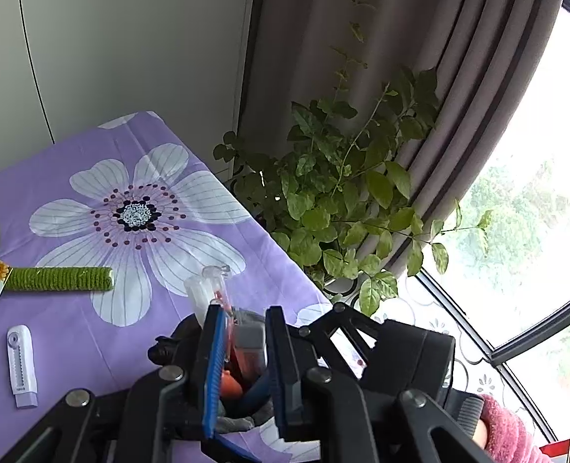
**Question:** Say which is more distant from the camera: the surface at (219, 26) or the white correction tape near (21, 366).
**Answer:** The surface at (219, 26).

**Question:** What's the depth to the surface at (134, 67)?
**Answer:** 0.558 m.

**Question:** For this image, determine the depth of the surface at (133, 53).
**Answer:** 0.530 m.

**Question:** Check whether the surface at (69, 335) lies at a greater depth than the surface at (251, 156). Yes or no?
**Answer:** No.

